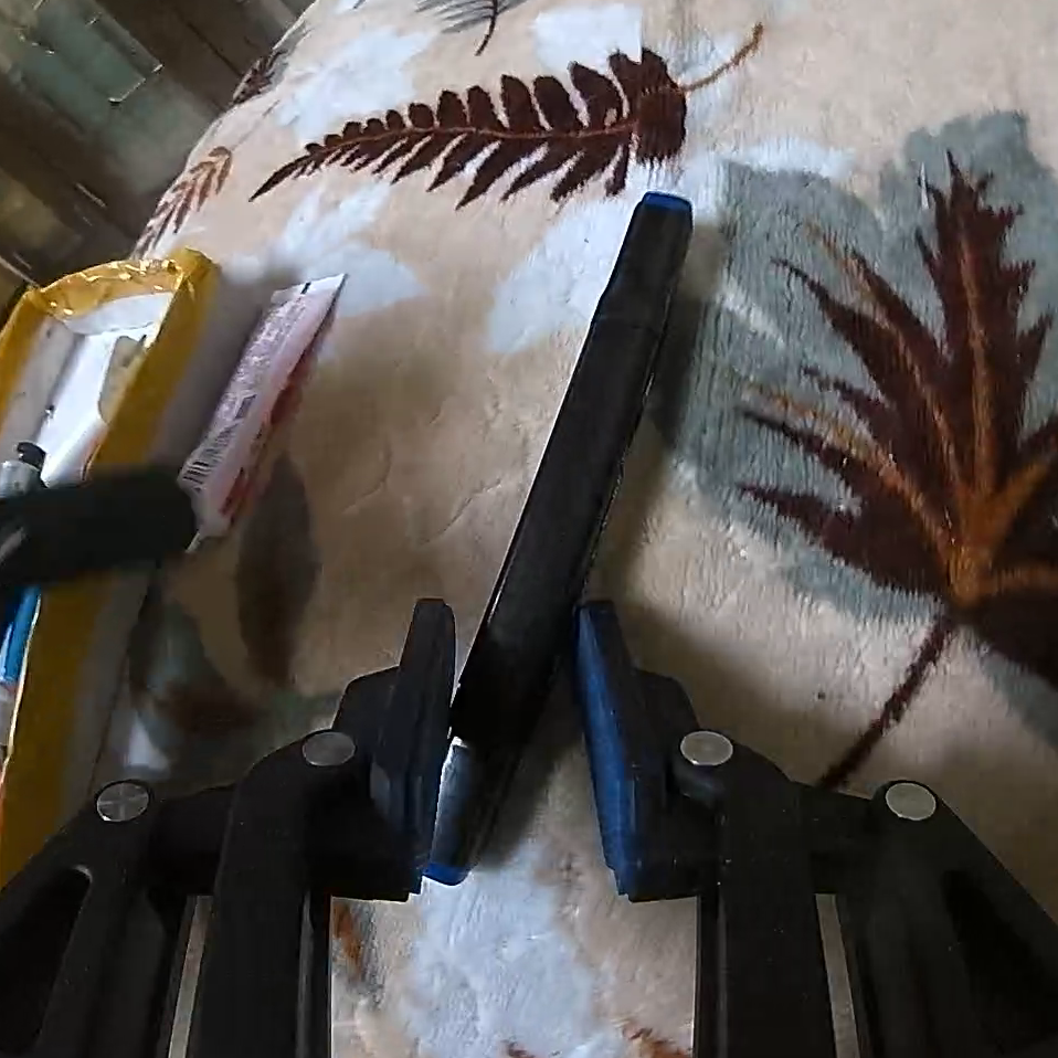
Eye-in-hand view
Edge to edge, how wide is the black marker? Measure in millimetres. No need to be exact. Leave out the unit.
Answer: 15
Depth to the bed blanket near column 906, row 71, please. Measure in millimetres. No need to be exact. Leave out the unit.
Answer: 135
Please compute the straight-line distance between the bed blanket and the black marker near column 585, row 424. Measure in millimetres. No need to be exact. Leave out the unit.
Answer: 130
